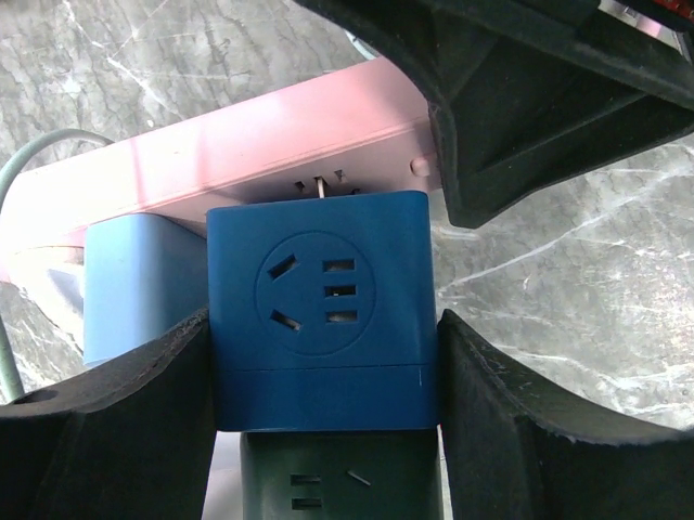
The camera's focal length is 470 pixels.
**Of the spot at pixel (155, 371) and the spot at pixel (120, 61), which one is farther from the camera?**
I think the spot at pixel (120, 61).

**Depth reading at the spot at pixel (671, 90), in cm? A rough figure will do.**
It's roughly 9 cm from the lens.

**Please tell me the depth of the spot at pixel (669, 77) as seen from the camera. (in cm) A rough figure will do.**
Depth: 9 cm.

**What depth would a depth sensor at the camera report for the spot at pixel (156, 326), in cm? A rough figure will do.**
Approximately 14 cm.

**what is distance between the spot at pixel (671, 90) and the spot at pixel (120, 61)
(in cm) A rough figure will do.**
roughly 27 cm

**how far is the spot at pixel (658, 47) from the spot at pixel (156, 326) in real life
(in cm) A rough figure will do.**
Estimated: 14 cm.

